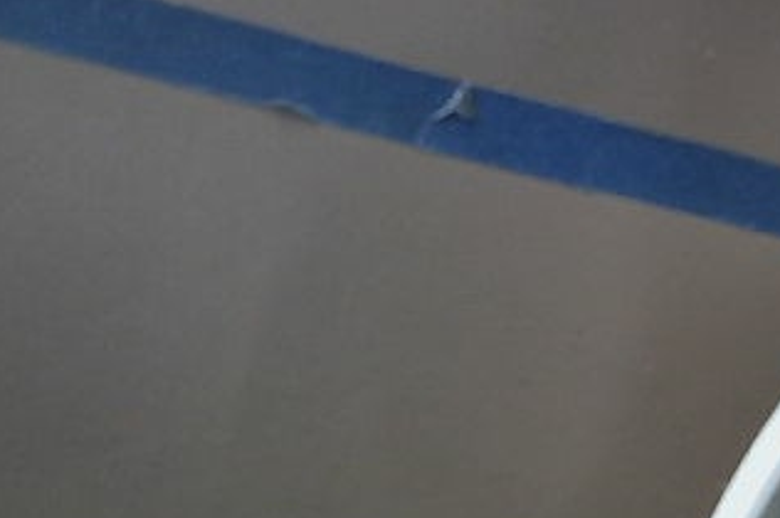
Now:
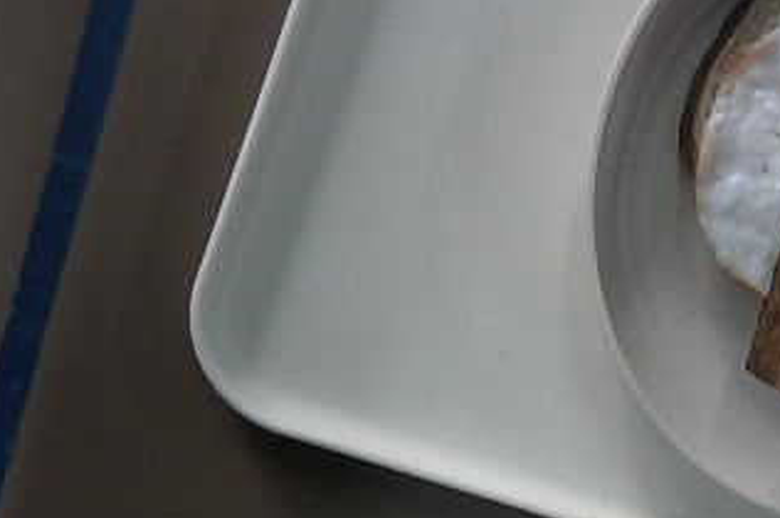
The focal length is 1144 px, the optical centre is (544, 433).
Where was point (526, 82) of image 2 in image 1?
out of view
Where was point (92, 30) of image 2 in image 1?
out of view
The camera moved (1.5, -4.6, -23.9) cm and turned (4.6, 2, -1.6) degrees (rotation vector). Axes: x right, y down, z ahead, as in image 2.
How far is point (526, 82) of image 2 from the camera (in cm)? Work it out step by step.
In image 1: out of view, so can't triangulate
Estimated depth ≈ 36.7 cm
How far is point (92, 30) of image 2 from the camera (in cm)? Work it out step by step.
In image 1: out of view, so can't triangulate
Estimated depth ≈ 34.0 cm
